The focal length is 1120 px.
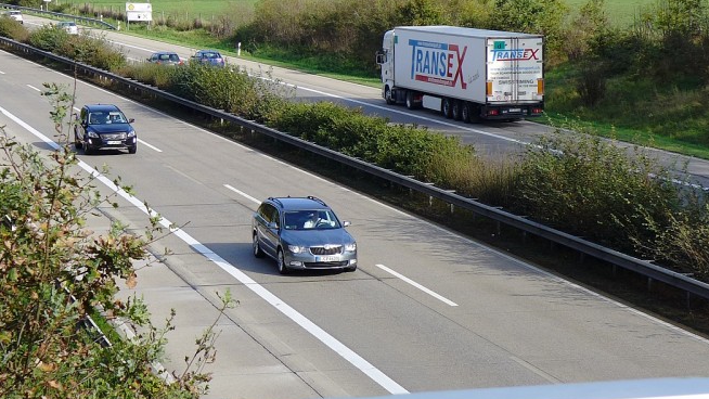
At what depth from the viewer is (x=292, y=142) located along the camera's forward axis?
38038 millimetres

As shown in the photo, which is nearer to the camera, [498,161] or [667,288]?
[667,288]

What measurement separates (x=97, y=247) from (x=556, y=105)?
47491mm

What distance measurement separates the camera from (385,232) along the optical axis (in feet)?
90.9

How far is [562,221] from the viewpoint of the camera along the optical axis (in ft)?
82.5

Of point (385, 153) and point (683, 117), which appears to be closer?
point (385, 153)

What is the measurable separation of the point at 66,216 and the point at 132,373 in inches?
37.8

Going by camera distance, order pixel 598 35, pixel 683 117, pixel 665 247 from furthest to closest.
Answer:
pixel 598 35 → pixel 683 117 → pixel 665 247

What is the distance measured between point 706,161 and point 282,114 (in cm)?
1448

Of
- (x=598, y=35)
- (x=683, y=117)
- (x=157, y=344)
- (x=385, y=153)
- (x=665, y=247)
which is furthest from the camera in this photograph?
(x=598, y=35)

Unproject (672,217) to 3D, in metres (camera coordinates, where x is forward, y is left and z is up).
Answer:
(21.62, -5.91, -0.32)

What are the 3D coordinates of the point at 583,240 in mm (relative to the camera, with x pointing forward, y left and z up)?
(23904, -4732, -827)

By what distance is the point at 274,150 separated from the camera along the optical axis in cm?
4034

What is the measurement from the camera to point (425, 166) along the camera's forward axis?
31147mm

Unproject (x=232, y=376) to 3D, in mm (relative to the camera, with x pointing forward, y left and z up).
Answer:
(17003, 1843, -2669)

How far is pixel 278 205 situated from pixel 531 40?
24.1 meters

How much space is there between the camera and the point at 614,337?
19298 mm

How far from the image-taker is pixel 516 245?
26.6 m

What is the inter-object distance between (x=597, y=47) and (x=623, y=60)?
2.30 m

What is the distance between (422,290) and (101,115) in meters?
19.7

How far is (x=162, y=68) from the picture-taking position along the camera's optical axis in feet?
173

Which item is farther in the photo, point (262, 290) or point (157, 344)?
point (262, 290)

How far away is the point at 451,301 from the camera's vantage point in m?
21.5
